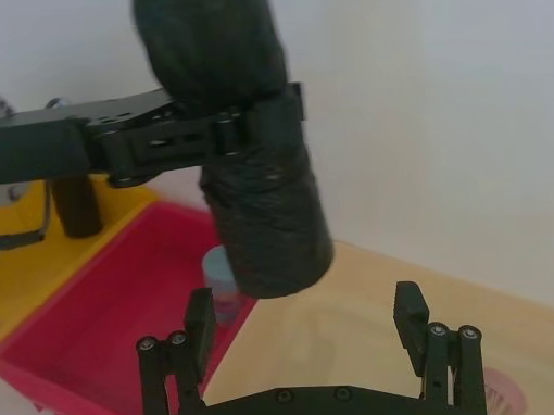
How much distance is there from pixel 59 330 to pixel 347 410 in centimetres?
37.5

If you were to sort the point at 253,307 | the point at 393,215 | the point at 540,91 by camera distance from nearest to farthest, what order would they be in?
the point at 540,91
the point at 253,307
the point at 393,215

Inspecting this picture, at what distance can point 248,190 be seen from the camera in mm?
182

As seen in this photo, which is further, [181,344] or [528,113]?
[528,113]

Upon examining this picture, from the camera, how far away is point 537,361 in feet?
1.405

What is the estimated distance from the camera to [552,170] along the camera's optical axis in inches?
13.24

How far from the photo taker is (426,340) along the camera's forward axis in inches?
5.79

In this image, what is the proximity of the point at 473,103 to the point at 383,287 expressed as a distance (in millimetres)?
214

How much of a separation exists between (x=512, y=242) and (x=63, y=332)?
0.430 meters

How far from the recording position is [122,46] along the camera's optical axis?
434mm

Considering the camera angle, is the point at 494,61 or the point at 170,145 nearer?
the point at 170,145

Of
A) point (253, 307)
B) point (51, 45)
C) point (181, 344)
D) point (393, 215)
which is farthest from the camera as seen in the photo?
point (51, 45)

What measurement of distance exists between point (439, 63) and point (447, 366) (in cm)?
26.0

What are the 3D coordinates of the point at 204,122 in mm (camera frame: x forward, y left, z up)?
(157, 26, 31)

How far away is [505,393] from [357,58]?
34.2cm

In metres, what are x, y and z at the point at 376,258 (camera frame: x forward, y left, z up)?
(0.447, -0.105, -0.053)

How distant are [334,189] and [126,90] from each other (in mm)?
247

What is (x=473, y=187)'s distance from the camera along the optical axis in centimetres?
37.3

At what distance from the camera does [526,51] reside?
0.299 meters

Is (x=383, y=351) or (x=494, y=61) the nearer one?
(x=494, y=61)

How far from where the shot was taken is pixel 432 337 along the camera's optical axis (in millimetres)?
147

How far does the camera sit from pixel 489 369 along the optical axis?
41.5 centimetres

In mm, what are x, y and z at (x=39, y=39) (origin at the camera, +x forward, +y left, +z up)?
(470, 257, 182)
